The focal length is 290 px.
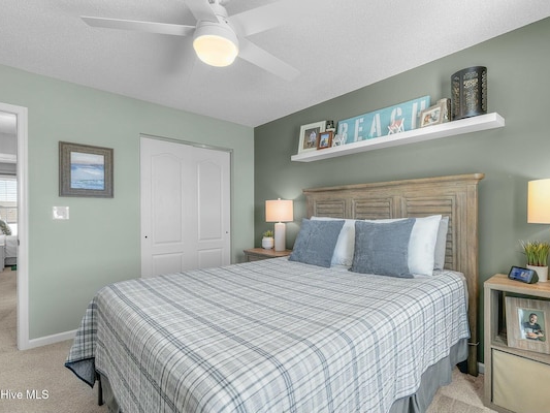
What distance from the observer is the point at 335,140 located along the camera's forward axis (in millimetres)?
3141

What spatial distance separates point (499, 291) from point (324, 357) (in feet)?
5.79

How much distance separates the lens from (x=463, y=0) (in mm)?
1722

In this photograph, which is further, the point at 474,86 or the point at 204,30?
the point at 474,86

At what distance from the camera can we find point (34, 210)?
2.80 meters

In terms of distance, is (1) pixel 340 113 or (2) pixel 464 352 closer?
(2) pixel 464 352

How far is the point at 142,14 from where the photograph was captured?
1943 mm

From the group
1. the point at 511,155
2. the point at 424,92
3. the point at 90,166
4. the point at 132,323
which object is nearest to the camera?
the point at 132,323

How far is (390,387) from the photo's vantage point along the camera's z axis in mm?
1291

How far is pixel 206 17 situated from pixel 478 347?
9.56ft

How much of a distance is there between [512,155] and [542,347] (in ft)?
4.26

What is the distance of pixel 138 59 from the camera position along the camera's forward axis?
2510 millimetres

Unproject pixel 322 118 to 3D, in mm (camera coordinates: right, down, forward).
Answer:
(578, -1058, 3402)

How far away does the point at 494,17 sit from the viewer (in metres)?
1.87

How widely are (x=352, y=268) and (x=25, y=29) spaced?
297 cm

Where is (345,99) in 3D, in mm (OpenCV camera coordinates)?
(788, -1189, 3142)

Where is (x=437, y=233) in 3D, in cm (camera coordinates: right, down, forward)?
(122, 21, 208)

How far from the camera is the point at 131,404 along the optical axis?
119 cm

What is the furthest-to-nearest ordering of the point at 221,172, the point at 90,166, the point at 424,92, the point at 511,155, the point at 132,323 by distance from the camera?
1. the point at 221,172
2. the point at 90,166
3. the point at 424,92
4. the point at 511,155
5. the point at 132,323

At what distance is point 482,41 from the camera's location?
216 centimetres

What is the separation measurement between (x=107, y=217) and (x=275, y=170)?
2.09 m

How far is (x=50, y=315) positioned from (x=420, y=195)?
3632 mm

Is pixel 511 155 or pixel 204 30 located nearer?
pixel 204 30
